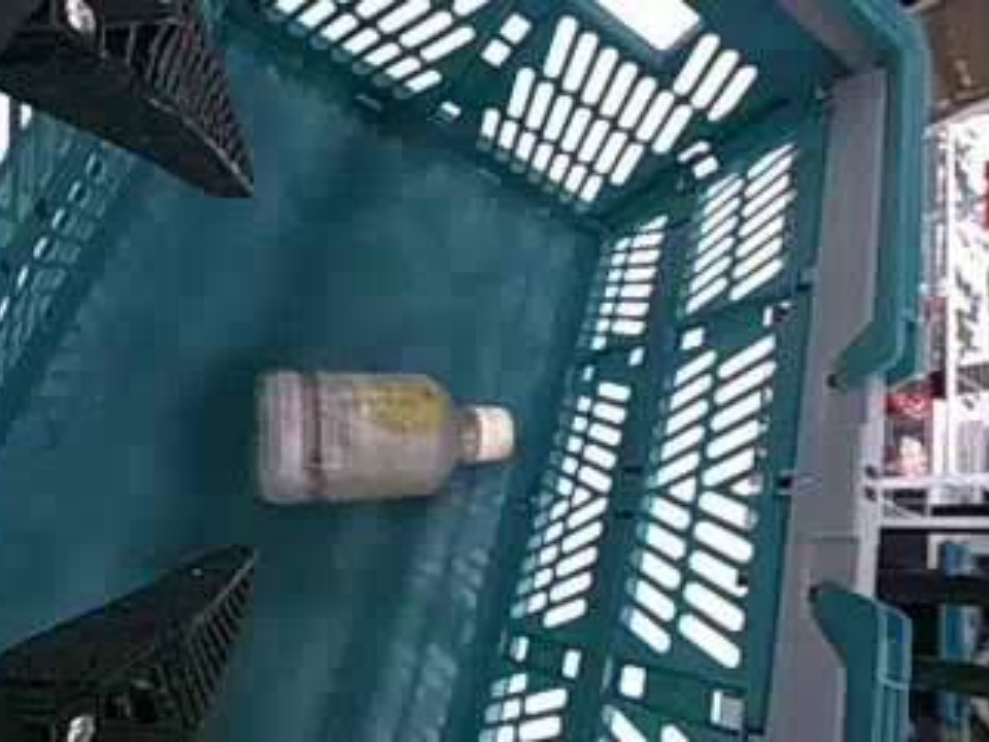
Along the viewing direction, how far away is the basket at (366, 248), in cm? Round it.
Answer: about 41 cm
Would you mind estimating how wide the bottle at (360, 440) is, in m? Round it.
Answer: about 0.07 m
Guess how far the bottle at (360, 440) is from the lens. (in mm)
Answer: about 340 mm
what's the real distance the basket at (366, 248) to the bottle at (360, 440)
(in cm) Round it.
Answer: about 13 cm
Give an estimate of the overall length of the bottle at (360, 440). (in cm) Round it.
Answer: about 14 cm
